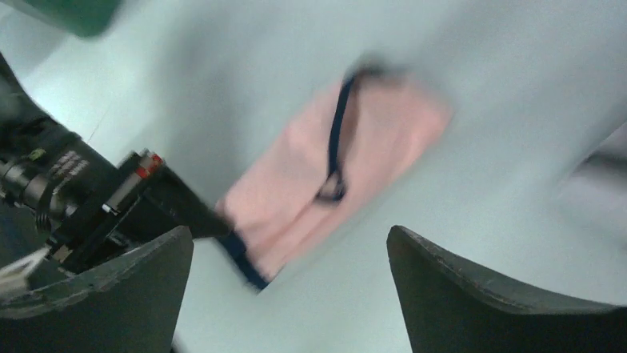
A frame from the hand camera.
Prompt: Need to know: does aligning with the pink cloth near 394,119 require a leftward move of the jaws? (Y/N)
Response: N

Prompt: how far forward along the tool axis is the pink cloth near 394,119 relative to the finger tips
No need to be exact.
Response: The fingertips would draw level with the pink cloth near 394,119 after a forward move of 0.15 m.

